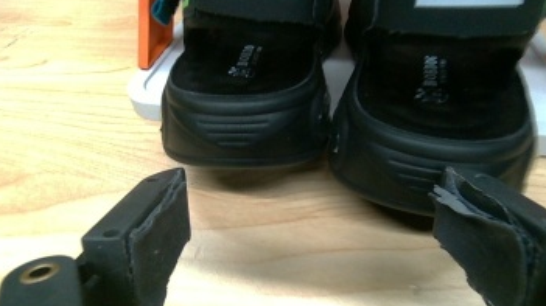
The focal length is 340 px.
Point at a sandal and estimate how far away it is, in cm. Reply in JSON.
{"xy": [433, 114], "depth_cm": 12.1}
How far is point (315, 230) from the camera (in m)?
0.136
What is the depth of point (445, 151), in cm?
11.0
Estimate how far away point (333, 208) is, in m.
0.143
